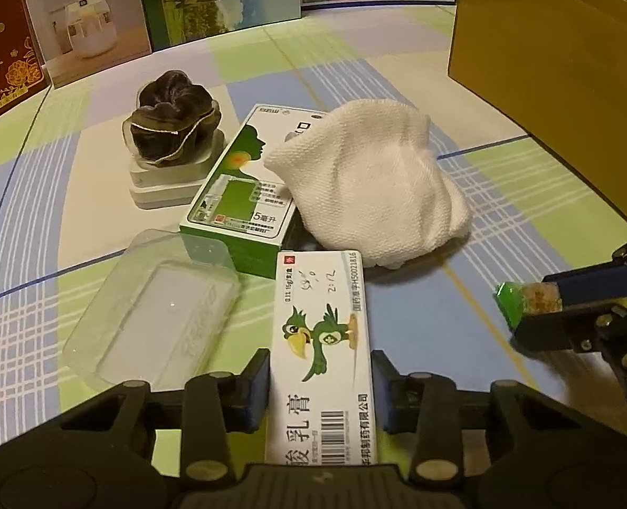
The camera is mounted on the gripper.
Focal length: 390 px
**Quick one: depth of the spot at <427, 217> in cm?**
18.0 cm

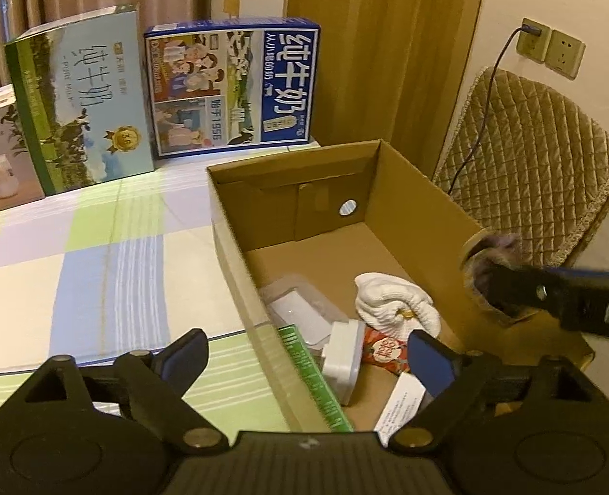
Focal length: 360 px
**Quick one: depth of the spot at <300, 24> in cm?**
49.2 cm

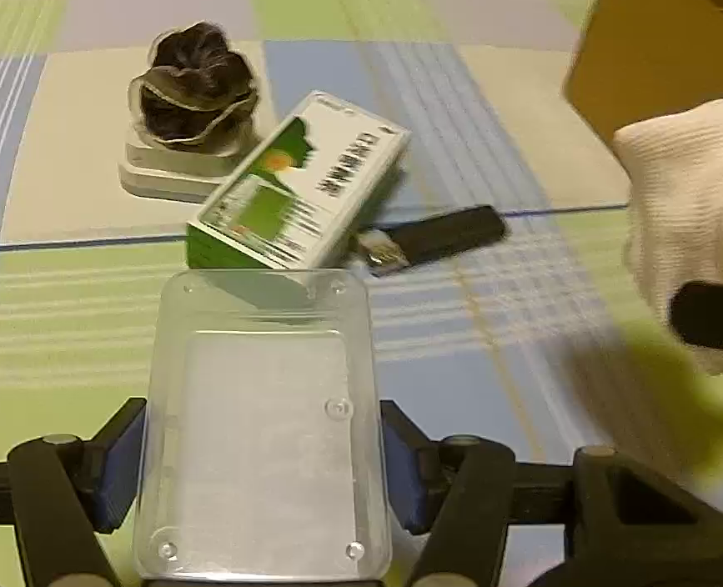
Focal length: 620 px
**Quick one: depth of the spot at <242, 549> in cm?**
11.1 cm

